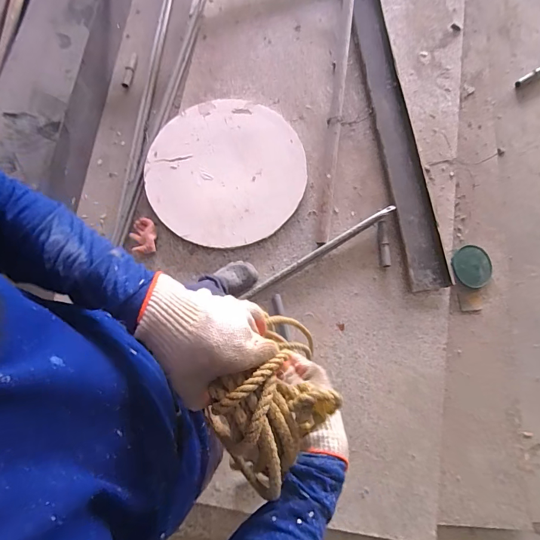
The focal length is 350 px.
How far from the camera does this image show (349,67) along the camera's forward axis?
1.591m

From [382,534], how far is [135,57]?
2.273 metres

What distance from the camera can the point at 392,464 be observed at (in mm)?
1271

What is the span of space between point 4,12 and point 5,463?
8.021 ft

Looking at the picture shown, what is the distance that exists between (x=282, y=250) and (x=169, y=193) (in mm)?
542

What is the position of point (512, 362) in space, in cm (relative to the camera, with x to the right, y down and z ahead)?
(96.5, 36.9, 141.0)

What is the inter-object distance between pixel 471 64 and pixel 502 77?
173 millimetres

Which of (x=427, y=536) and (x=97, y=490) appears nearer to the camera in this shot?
(x=97, y=490)

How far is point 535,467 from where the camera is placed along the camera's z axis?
4.420 ft

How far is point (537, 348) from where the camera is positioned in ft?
4.714

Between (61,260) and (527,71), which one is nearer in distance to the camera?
(61,260)

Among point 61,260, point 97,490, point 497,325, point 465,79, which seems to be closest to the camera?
point 97,490

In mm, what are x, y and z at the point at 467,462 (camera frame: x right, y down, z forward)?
(729, 710, 1311)

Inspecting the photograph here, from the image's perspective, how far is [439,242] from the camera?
1.445m

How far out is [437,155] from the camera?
5.083ft

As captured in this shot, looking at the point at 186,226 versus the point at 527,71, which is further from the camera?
the point at 527,71

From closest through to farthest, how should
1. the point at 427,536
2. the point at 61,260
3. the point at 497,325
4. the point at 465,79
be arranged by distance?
the point at 61,260 < the point at 427,536 < the point at 497,325 < the point at 465,79

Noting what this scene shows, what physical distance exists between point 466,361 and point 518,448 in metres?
0.347

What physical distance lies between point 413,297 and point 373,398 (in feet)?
1.361

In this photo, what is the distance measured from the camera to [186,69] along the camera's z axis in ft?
5.607

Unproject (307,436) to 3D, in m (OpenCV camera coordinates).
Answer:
(0.046, 0.205, 0.437)

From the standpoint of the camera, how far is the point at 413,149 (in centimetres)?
155.6

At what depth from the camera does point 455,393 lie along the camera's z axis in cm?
136.9
